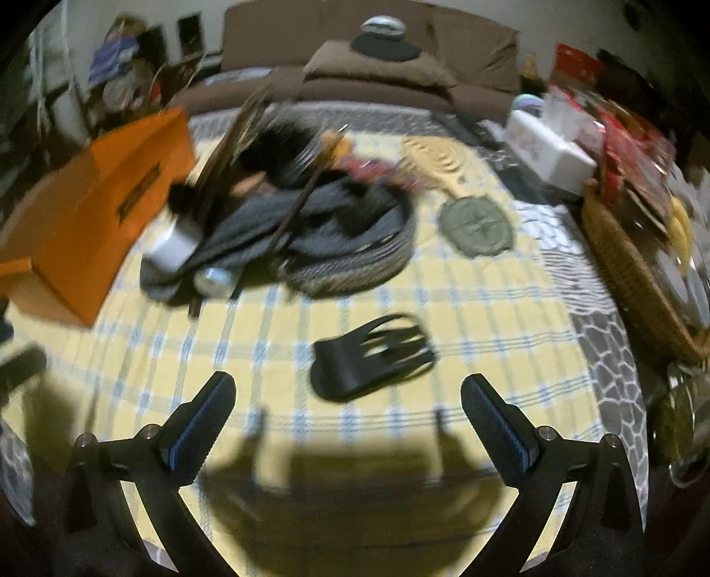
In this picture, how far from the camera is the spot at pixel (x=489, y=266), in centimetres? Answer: 23.2
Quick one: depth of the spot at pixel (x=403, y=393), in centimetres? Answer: 16.4
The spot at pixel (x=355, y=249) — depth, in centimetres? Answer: 19.2
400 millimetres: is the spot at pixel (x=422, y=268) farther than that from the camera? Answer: nope
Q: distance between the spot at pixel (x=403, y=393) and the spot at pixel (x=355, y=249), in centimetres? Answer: 10.4
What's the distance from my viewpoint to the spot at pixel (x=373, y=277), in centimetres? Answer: 19.9
